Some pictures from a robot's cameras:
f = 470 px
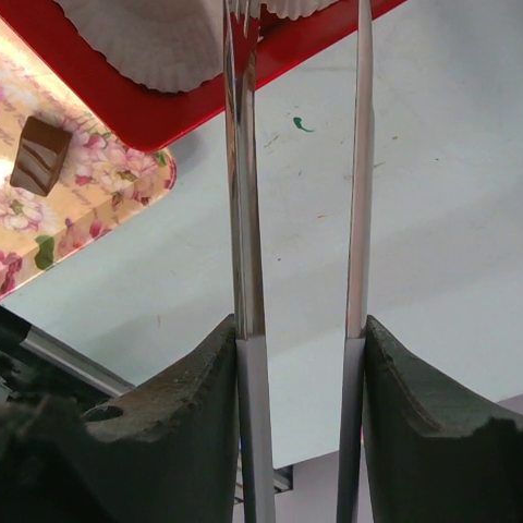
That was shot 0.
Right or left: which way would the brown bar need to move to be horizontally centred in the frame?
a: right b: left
a
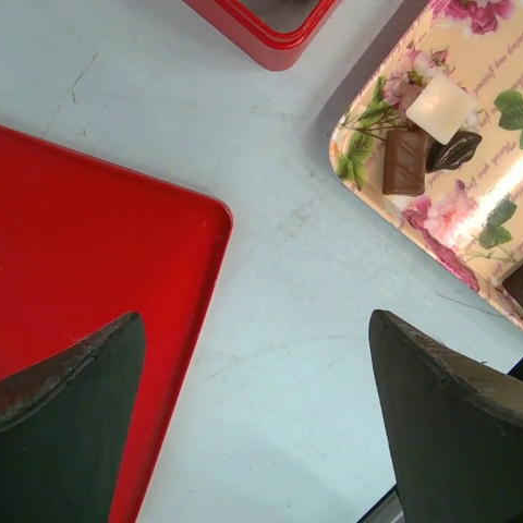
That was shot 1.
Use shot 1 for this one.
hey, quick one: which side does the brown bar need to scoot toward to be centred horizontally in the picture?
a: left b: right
a
